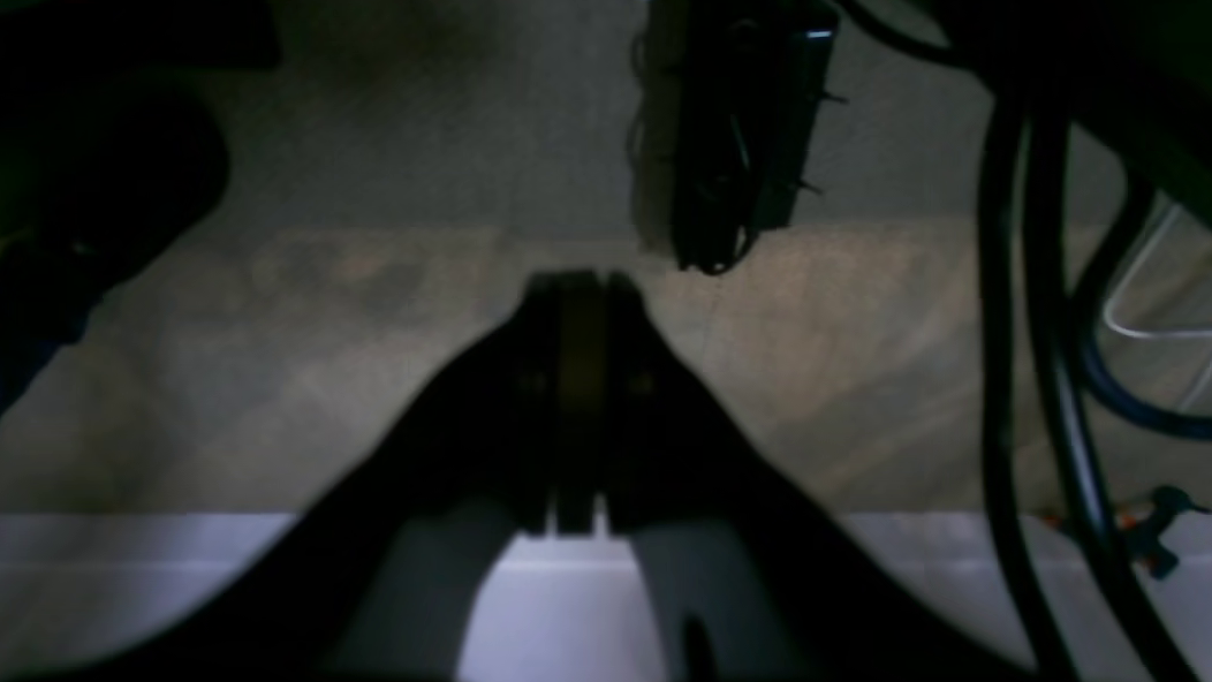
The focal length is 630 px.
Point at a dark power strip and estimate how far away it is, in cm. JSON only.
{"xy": [739, 101], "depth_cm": 48.6}
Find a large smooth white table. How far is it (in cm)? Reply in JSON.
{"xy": [105, 608], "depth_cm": 90.9}
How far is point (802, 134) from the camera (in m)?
0.503
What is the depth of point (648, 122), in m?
0.553
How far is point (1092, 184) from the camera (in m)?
0.612
